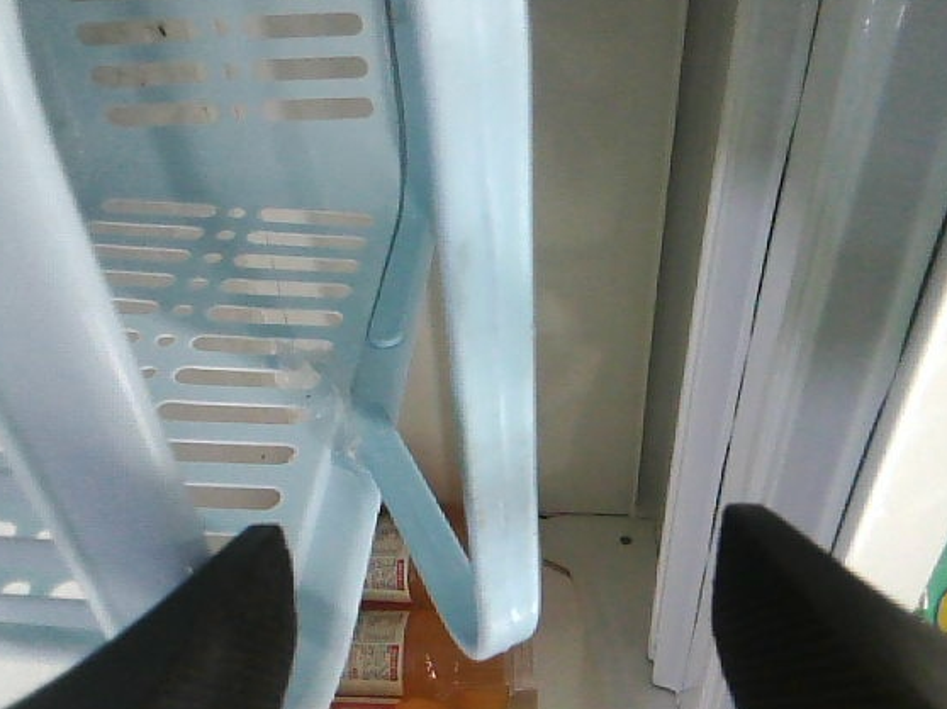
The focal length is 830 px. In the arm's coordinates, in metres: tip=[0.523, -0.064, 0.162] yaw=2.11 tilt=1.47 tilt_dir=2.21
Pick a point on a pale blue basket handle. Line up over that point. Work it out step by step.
Pale blue basket handle: at (61, 390)
Where the gripper would land: (166, 552)
Gap right in the picture ~ -0.011 m
Gap up in the picture ~ 0.029 m
Picture right, in the arm's axes = (cos(yaw), sin(yaw)) = (cos(2.11), sin(2.11)) = (-0.513, 0.858)
Picture up, in the arm's axes = (-sin(yaw), cos(yaw)) = (-0.858, -0.513)
Move = gap right * picture right + gap up * picture up = -0.011 * (-0.513, 0.858) + 0.029 * (-0.858, -0.513) = (-0.019, -0.024) m
New position = tip + move = (0.523, -0.064) + (-0.019, -0.024) = (0.504, -0.088) m
Length of the move = sqrt((-0.019)**2 + (-0.024)**2) = 0.031 m
Lined up before the move (within 0.02 m)? 0.031 >= 0.02, so no
